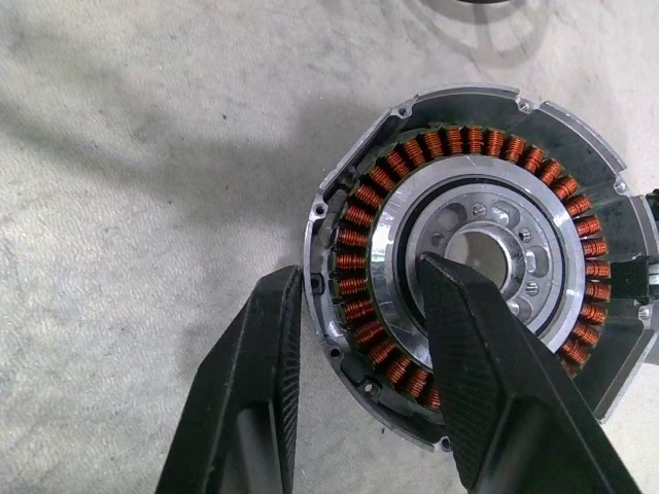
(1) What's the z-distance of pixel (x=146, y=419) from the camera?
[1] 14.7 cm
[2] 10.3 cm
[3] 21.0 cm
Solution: [2]
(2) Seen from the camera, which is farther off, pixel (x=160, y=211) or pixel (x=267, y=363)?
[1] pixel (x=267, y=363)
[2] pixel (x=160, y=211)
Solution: [2]
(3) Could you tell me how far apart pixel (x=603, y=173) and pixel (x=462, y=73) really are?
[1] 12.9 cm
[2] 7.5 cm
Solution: [2]
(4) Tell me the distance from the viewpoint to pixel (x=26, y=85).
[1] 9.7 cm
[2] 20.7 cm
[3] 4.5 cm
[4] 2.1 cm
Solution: [1]
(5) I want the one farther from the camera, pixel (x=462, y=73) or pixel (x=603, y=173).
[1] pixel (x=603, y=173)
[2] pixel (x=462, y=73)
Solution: [2]
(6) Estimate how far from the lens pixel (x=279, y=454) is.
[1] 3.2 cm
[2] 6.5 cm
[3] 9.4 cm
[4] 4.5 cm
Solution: [2]
